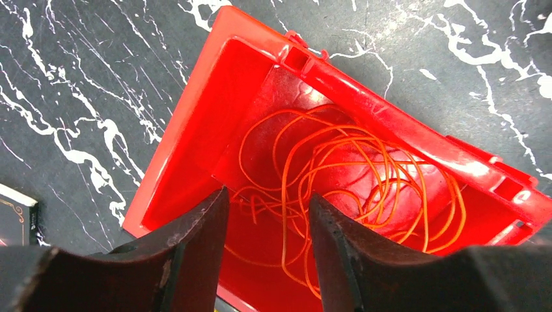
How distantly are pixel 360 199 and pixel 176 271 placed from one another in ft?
0.487

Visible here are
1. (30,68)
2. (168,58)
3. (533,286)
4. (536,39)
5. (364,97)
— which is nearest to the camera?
(533,286)

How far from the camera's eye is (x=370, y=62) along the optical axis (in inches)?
6.60

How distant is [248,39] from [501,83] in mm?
145

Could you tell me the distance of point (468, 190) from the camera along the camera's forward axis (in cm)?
16.4

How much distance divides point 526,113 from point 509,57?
3.3 centimetres

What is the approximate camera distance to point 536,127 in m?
0.156

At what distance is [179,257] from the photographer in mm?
67

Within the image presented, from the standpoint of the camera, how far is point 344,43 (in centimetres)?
16.8

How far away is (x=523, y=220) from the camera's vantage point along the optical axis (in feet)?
0.431

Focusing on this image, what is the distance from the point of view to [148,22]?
194 millimetres

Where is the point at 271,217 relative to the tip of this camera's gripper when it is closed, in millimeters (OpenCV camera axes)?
(3, 25, 55)

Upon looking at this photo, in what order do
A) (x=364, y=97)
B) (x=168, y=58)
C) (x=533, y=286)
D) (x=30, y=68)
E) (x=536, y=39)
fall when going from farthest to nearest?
(x=30, y=68)
(x=168, y=58)
(x=536, y=39)
(x=364, y=97)
(x=533, y=286)

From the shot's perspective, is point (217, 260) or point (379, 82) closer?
point (217, 260)

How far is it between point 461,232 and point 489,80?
0.086 metres

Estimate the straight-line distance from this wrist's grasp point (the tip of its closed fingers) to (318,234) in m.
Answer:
0.051

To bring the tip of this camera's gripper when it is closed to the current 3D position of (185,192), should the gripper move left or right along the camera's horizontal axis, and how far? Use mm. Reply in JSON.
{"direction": "left", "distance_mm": 50}

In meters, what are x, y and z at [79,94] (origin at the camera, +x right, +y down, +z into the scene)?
(-0.154, -0.052, 0.224)

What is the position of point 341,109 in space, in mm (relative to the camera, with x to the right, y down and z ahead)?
(43, -30, 172)

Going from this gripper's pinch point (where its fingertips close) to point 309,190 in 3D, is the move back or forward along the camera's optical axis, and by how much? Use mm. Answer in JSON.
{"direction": "forward", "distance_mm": 41}

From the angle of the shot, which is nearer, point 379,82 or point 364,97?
point 364,97

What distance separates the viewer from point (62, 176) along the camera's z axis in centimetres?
25.4

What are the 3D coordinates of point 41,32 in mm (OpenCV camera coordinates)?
(-179, -99, 216)

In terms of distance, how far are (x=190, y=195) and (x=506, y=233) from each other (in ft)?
0.569

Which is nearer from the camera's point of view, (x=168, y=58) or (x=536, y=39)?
(x=536, y=39)

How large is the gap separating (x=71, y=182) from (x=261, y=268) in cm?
20.3

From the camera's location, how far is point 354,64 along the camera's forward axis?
170 mm
